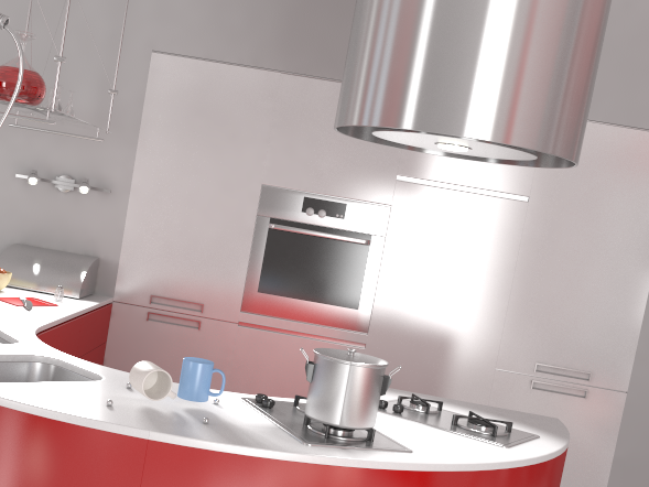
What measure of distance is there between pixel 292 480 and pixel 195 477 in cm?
22

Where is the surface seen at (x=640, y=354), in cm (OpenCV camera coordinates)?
(142, 51, 454)

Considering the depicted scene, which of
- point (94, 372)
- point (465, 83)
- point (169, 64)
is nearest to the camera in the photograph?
point (465, 83)

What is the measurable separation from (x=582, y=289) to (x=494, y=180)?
63cm

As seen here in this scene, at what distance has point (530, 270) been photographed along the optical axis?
4.53 metres

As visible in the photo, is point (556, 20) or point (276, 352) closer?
point (556, 20)

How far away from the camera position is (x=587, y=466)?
4.56m

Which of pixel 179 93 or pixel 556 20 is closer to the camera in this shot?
pixel 556 20

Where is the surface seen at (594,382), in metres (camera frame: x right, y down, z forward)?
(1.22, 0.64, 4.55)

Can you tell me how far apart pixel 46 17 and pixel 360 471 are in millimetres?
3060

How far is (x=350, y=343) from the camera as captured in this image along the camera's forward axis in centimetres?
455

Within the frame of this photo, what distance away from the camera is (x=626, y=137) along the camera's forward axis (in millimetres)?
4519

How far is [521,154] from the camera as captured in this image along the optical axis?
2.62 metres

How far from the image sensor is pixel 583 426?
4.55m

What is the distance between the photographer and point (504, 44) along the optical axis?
2.36 metres

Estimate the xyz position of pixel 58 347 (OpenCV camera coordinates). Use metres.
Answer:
(-1.00, 0.39, 3.60)

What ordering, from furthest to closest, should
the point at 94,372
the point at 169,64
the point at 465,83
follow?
1. the point at 169,64
2. the point at 94,372
3. the point at 465,83

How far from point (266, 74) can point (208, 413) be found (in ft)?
7.88

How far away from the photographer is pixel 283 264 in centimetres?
452

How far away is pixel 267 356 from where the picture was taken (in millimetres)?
4532

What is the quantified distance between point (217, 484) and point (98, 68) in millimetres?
2821

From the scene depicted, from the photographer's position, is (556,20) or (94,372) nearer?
(556,20)

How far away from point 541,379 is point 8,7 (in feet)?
9.81
